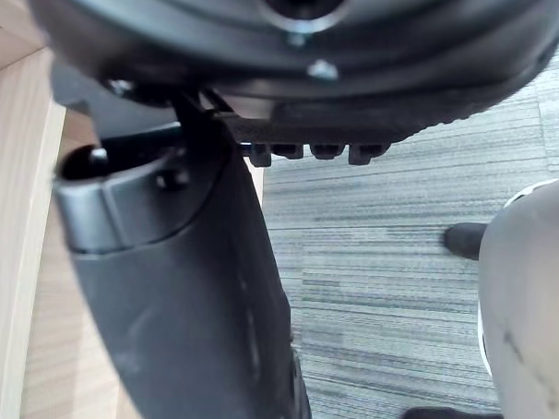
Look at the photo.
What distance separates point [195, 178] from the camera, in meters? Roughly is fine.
0.04 meters
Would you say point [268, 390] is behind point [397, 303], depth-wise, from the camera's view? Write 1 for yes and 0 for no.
0
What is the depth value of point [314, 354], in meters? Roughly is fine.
0.62 meters
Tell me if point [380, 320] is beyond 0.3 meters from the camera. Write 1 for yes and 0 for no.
1
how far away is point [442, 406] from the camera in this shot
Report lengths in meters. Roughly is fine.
0.49 meters
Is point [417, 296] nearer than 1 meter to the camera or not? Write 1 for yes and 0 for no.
1
